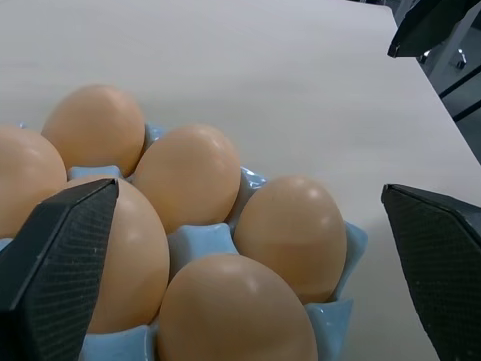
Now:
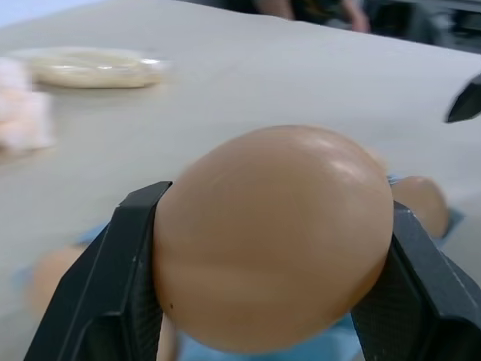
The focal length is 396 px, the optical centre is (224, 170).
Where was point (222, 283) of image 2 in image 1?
moved
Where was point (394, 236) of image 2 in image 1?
on the gripper
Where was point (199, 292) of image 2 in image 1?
moved
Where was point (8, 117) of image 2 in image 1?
out of view
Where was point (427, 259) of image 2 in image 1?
on the gripper
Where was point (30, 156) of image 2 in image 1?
out of view
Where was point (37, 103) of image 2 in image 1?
out of view
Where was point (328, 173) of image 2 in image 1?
moved
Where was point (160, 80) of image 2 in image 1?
out of view
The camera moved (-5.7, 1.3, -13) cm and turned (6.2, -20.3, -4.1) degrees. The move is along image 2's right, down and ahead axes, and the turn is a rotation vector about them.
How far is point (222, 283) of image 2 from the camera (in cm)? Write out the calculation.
Match in image 1: it moved, so can't triangulate
Estimated depth ≈ 6.8 cm
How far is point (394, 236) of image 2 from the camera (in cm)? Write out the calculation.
Match in image 1: it moves with the camera, so can't triangulate
Estimated depth ≈ 7.2 cm
